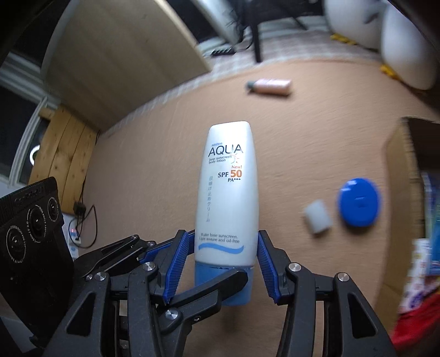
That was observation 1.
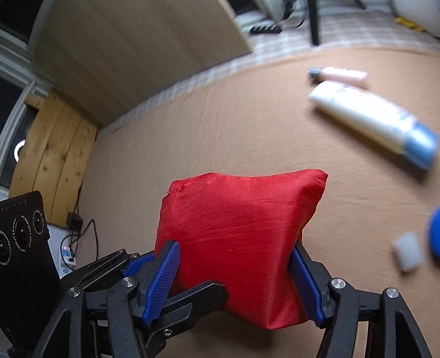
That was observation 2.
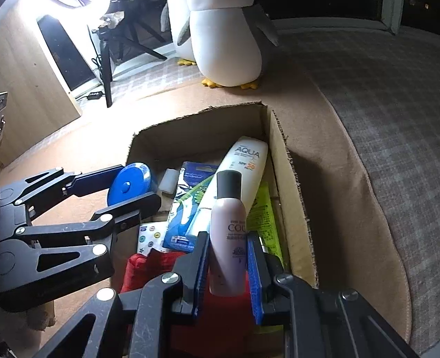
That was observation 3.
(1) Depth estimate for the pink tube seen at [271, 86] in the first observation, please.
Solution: 206 millimeters.
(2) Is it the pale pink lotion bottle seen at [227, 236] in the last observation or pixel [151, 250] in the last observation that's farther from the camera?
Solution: Pixel [151, 250] in the last observation.
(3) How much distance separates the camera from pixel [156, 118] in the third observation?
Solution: 354 millimeters.
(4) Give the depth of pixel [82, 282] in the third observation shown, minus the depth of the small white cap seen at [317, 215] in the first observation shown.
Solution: -64 millimeters.
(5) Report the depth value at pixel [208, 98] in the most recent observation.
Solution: 345 millimeters.
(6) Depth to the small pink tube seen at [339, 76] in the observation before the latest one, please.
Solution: 172 millimeters.
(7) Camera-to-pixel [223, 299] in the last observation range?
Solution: 133 millimeters.
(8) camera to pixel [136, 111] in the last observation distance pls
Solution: 383 millimeters.
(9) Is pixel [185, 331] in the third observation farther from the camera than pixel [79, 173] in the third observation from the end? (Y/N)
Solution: N.
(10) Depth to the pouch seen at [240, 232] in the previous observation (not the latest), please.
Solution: 107 millimeters.
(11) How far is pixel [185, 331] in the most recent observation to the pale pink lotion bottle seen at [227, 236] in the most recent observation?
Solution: 97 millimeters.
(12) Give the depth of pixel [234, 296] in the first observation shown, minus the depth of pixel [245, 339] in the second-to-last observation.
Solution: -46 millimeters.
